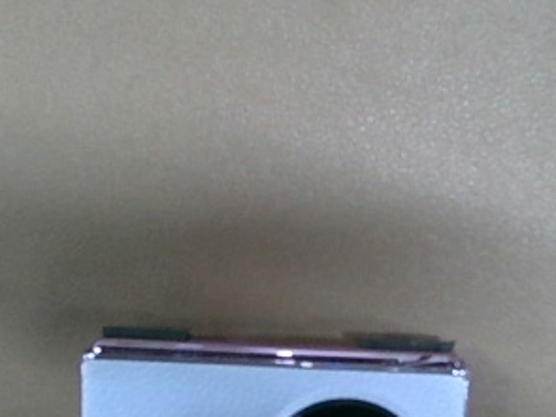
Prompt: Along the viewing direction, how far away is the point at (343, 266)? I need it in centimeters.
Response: 15.3 cm

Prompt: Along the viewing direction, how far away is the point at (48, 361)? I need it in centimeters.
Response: 16.1 cm

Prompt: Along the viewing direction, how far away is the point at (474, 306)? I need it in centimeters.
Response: 15.0 cm

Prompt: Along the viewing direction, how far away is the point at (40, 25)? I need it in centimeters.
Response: 16.0 cm

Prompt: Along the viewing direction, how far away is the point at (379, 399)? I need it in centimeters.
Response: 13.5 cm

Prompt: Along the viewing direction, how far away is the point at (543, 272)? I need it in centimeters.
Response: 14.8 cm

